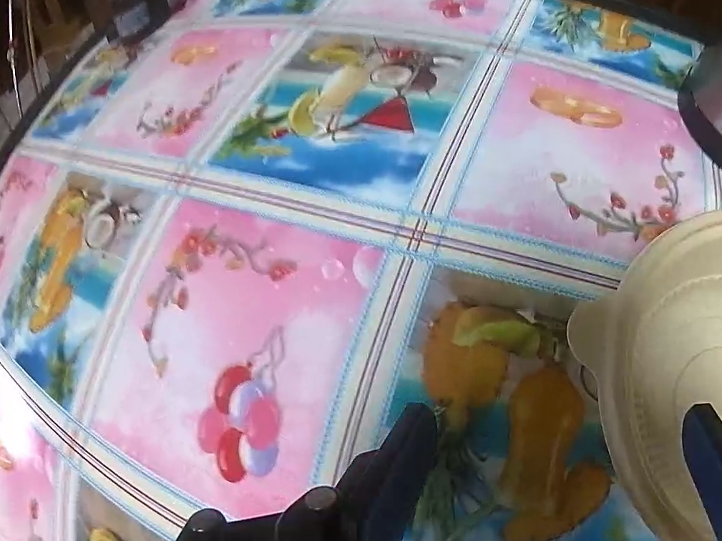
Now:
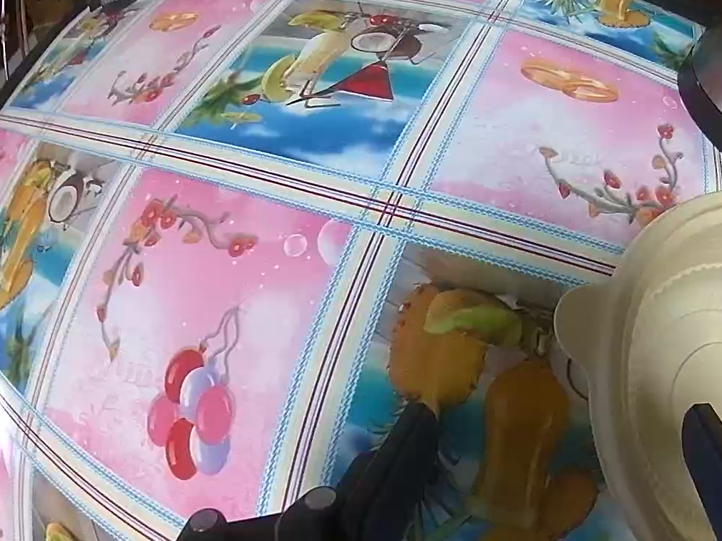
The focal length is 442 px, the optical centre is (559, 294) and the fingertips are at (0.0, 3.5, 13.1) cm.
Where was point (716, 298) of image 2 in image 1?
[715, 307]
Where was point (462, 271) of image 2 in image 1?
[485, 290]
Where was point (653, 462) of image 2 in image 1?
[659, 457]
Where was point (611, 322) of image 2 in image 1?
[616, 333]
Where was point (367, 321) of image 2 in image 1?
[401, 336]
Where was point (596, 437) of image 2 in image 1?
[606, 435]
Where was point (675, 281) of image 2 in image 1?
[676, 293]
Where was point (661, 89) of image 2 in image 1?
[662, 110]
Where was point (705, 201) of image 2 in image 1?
[704, 219]
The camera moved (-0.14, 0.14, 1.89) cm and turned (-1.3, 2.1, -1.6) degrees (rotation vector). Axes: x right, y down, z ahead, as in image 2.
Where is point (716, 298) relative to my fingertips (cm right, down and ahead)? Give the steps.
Same point in image 1: (715, 307)
Lens distortion: small
Without the rotation = (715, 307) rotated by (1.3, -2.1, 1.6) degrees = (697, 301)
Parallax in x = 697 - 716 = -19 px
Pixels from centre = 697 - 559 = 138 px
Depth = (focal length * move right - pixels from centre * move ahead) / parallax = (442 * (-0.14) - 138 * 1.89) / (-19) = (-61.88 - 260.82) / (-19) = -322.7 / (-19) = 17.0 cm
Right of the camera: about 6.3 cm
Down from the camera: about 0.2 cm
Offset = (right, down, depth) - fingertips = (6.3, 0.2, 17.0) - (0.0, 3.5, 13.1) = (6.3, -3.3, 3.9) cm
Between the fingers? no
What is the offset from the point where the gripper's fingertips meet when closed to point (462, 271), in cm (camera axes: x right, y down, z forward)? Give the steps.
Same point in image 1: (485, 290)
Lens distortion: small
Without the rotation = (485, 290) rotated by (1.3, -2.1, 1.6) degrees = (468, 278)
Parallax in y = 278 - 271 = 7 px, too small to triangulate
Depth by eye: about 15.3 cm
Right of the camera = (x - centre x) * depth / focal length = (462 - 559) * 15.3 / 442 = -3.4 cm
Down from the camera = (y - centre y) * depth / focal length = (271 - 294) * 15.3 / 442 = -0.8 cm
Offset = (right, down, depth) - fingertips = (-3.4, -0.8, 15.3) - (0.0, 3.5, 13.1) = (-3.4, -4.3, 2.2) cm
Between the fingers? no
